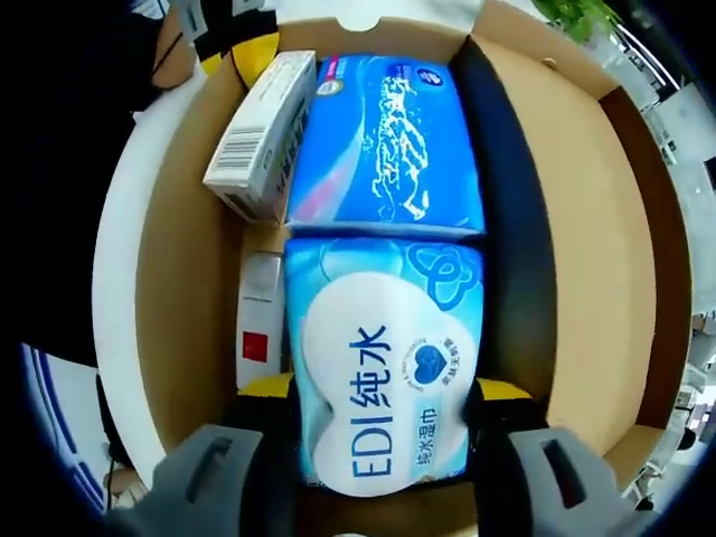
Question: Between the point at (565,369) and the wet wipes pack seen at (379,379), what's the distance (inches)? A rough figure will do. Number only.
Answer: 3

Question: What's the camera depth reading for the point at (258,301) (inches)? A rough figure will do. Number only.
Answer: 5

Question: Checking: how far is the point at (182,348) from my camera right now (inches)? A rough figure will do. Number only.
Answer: 3

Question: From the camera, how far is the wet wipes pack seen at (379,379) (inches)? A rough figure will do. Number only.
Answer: 4

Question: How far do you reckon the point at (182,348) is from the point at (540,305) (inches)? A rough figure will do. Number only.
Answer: 7

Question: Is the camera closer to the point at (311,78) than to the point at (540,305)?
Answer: no

